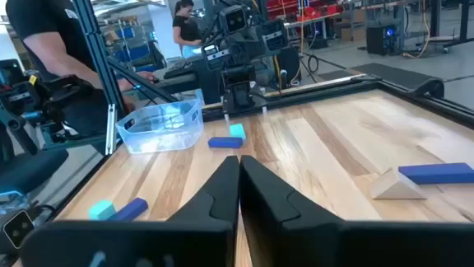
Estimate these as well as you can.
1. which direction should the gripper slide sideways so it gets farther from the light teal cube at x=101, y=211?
right
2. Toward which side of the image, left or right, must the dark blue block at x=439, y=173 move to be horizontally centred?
left
